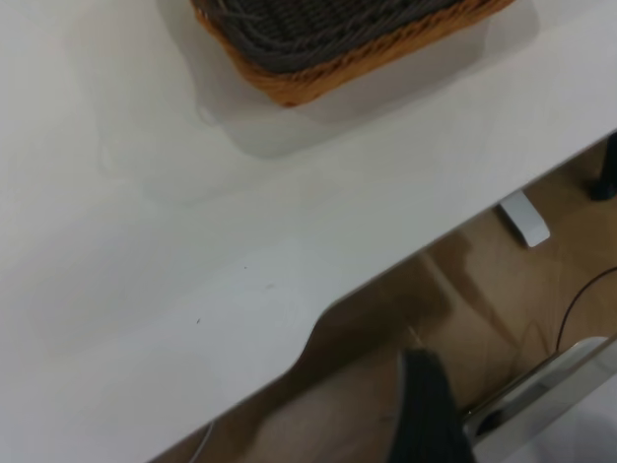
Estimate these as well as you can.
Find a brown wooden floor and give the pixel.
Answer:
[455, 290]
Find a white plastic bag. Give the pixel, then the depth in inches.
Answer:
This image doesn't seem to have a white plastic bag in it.
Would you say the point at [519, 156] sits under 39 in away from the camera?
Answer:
Yes.
